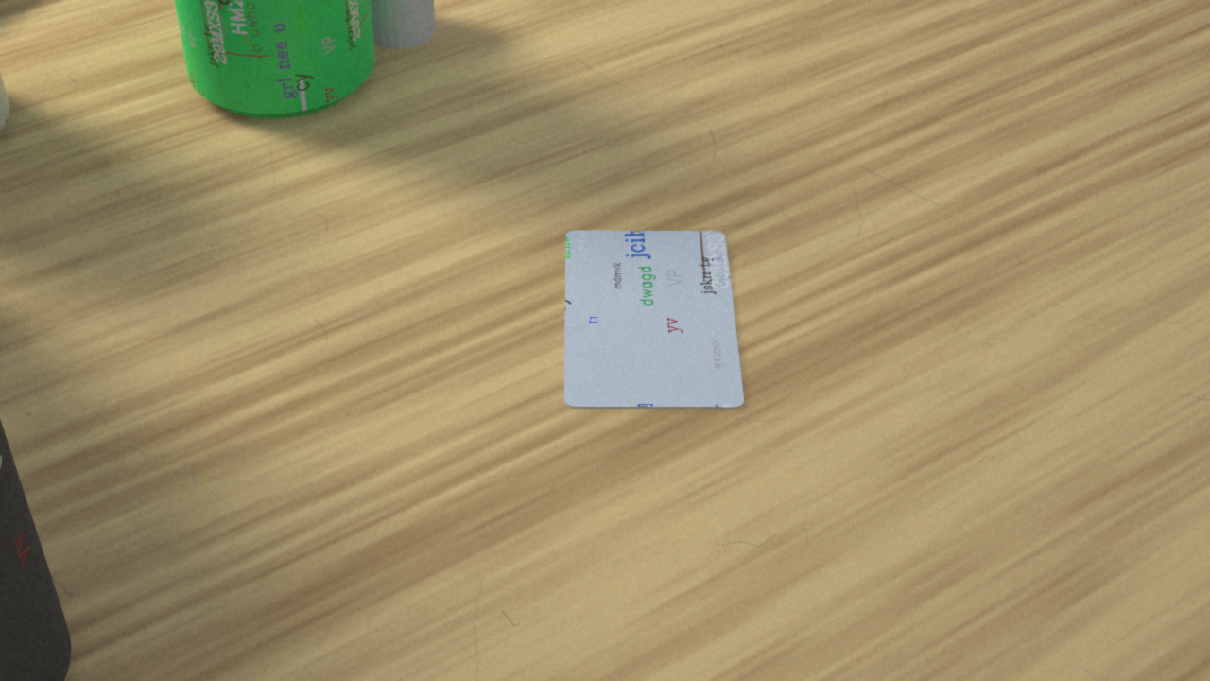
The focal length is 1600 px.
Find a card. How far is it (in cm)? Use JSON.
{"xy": [649, 321], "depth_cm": 50.7}
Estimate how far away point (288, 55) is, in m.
0.568
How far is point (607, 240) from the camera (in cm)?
53.8
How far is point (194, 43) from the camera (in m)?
0.575
